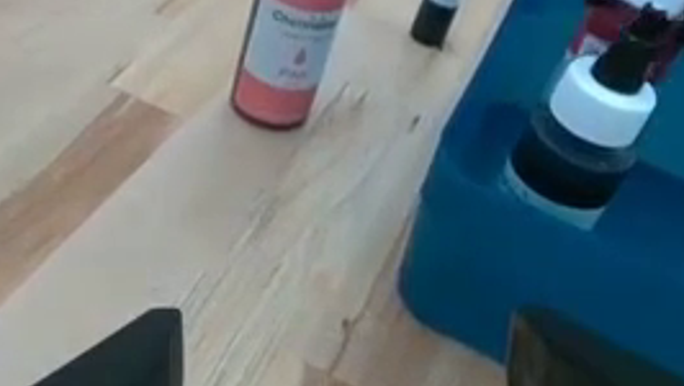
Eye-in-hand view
As far as I can tell, the spot at (451, 91) is 419 millimetres from the camera.
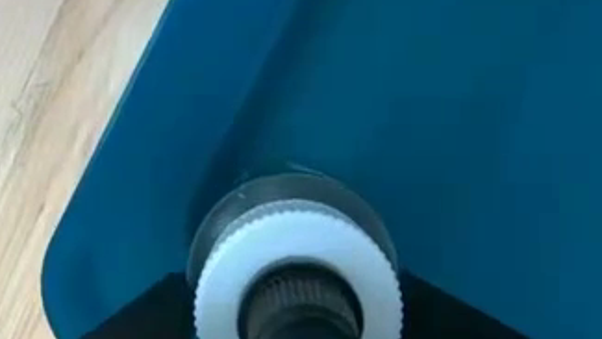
As far as I can tell, the spot at (367, 17) is 171 millimetres from the camera.
